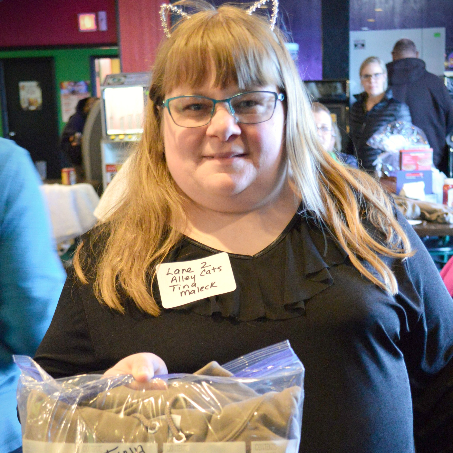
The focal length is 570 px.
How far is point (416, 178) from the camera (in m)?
3.551
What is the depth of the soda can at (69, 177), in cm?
515.2
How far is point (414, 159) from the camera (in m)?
3.525
